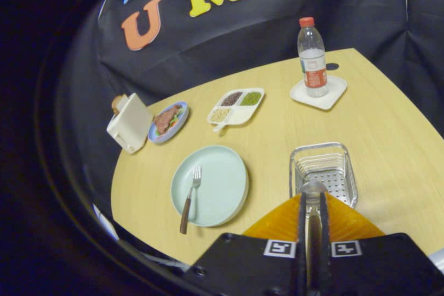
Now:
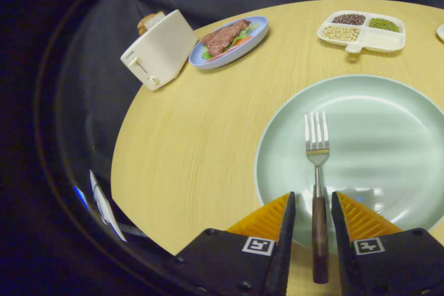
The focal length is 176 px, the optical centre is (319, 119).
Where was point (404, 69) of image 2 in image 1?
[246, 134]
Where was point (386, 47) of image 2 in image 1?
[239, 121]
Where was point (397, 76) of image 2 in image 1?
[239, 141]
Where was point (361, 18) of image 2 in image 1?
[238, 97]
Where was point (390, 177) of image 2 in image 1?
[219, 197]
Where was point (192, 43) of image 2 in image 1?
[149, 121]
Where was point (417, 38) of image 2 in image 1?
[275, 101]
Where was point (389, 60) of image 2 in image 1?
[243, 128]
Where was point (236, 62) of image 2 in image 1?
[172, 138]
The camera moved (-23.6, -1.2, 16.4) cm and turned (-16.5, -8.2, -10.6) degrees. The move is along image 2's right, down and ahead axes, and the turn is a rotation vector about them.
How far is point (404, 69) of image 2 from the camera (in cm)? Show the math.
Same point in image 1: (246, 134)
Lens distortion: too large to triangulate
Estimated depth ~ 23.1 cm
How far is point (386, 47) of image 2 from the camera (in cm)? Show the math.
Same point in image 1: (239, 121)
Lens distortion: too large to triangulate
Estimated depth ~ 25.0 cm
